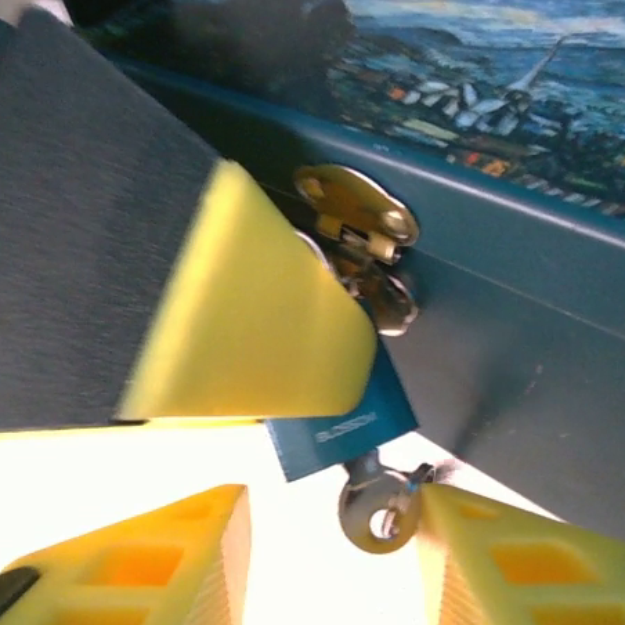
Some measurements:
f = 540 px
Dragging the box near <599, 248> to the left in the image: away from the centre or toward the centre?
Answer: toward the centre
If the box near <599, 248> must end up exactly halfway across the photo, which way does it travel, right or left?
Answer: left
